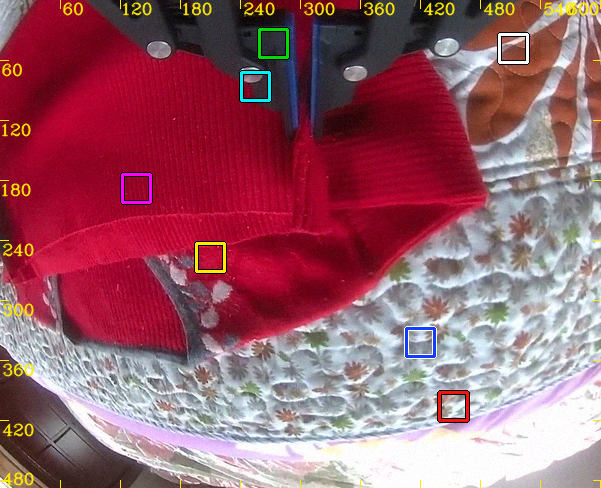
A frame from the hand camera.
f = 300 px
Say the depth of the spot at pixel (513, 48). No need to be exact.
87 mm

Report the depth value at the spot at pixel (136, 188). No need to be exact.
132 mm

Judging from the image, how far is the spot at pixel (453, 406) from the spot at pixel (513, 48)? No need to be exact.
207 mm

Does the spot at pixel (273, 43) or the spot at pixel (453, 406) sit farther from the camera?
The spot at pixel (453, 406)

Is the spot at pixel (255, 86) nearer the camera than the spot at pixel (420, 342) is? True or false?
True

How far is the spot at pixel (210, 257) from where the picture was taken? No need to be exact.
154 mm

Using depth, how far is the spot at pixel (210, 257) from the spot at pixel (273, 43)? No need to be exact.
116 mm

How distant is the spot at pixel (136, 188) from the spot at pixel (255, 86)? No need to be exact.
89 mm

